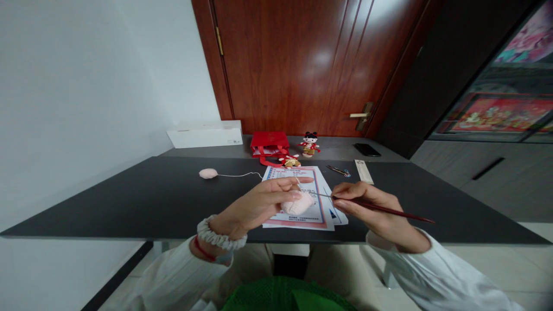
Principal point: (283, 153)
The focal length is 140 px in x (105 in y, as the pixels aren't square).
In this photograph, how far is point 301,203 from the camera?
0.19 meters

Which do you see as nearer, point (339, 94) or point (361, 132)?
point (339, 94)

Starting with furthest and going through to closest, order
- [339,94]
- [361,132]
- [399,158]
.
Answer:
[361,132] > [339,94] > [399,158]

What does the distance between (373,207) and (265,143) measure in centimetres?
55.0

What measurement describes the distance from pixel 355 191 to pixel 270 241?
31.1 cm

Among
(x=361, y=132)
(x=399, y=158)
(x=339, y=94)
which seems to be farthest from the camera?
(x=361, y=132)

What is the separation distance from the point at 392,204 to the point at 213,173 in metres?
0.49

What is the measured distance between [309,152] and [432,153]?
2.055ft

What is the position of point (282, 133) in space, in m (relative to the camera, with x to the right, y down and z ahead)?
(-0.005, -0.146, 0.764)

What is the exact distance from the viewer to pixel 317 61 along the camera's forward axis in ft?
2.38

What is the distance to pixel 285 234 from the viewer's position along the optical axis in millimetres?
328

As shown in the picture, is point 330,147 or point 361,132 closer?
point 330,147

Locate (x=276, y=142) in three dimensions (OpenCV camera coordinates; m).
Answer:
(-0.033, -0.067, 0.665)

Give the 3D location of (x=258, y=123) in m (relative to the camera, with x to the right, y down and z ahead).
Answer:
(-0.176, -0.273, 0.949)

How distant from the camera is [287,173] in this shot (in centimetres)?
52.5

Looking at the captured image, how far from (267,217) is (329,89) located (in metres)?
0.92

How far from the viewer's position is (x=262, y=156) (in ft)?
2.05

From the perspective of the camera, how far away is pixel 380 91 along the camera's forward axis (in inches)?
32.22

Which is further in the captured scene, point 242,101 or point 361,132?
point 361,132

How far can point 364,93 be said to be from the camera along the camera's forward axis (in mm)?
822

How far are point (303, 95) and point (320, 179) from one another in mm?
684

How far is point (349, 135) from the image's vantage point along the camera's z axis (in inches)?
38.69

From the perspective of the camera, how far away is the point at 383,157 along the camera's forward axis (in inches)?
26.63
